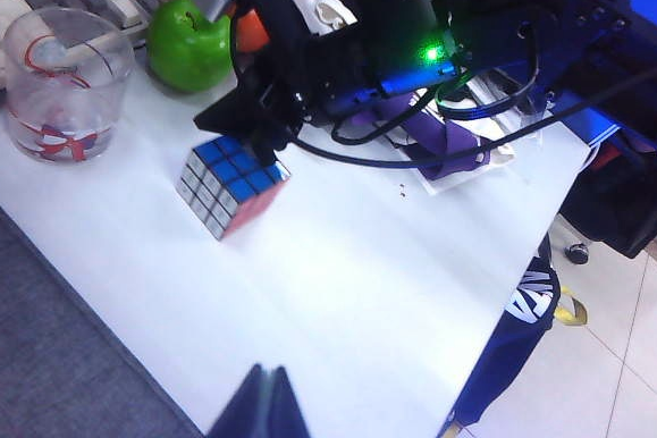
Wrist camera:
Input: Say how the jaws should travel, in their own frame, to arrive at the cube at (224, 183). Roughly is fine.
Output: Move 0.06 metres left, 0.11 metres down and 0.25 metres forward.
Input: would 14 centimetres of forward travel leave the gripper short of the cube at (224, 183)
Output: Yes.
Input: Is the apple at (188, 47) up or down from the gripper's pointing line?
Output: The gripper should go down.
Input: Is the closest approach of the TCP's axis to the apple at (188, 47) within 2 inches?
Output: No.
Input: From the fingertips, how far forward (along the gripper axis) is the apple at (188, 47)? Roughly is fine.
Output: 0.37 metres.
